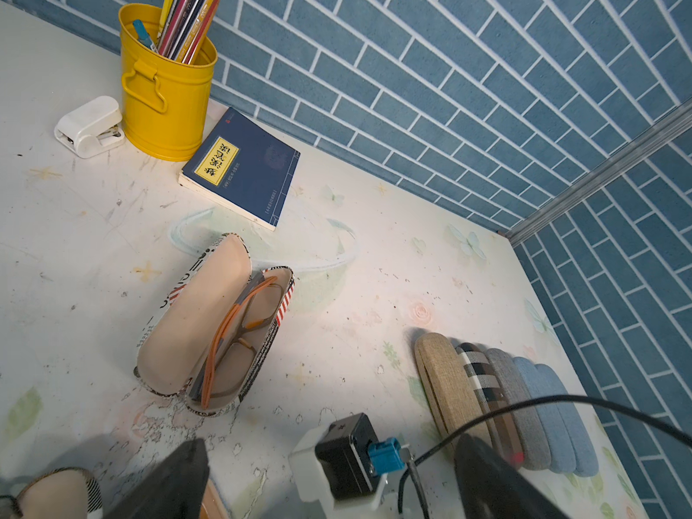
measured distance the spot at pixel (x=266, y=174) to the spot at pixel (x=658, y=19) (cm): 66.6
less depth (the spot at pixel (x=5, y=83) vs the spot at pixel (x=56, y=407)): spot at pixel (x=56, y=407)
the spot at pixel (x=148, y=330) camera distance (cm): 21.1
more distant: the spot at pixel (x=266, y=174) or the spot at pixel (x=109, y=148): spot at pixel (x=266, y=174)
